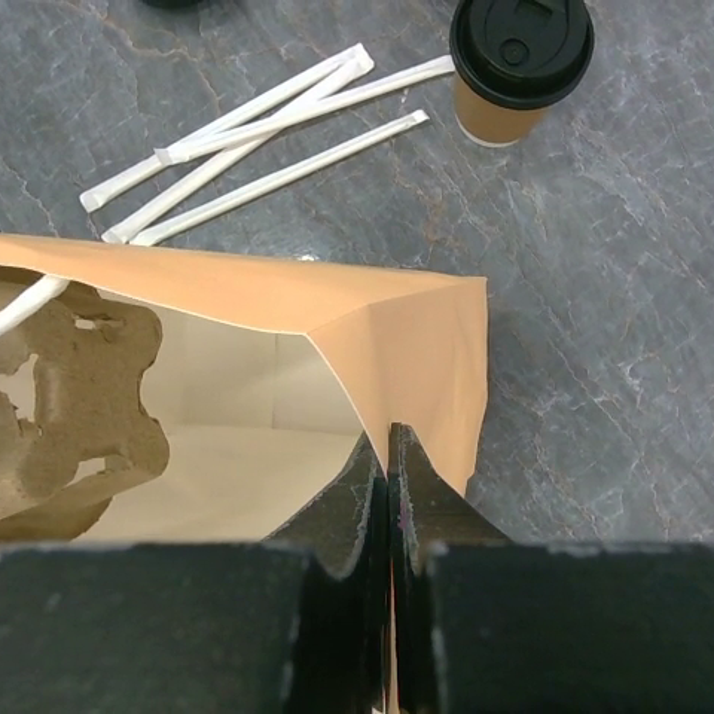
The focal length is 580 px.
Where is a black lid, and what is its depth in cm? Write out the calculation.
Location: (521, 52)
Edges: (452, 55), (591, 55)
Apparent span = 591 - 452 = 139 px
Actual span ~ 8.6 cm
Distance from the camera = focal length * actual span / apparent span = 580 * 8.6 / 139 = 35.9 cm
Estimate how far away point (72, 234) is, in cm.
42.7
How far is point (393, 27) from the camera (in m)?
0.45
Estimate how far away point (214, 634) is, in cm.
3.1
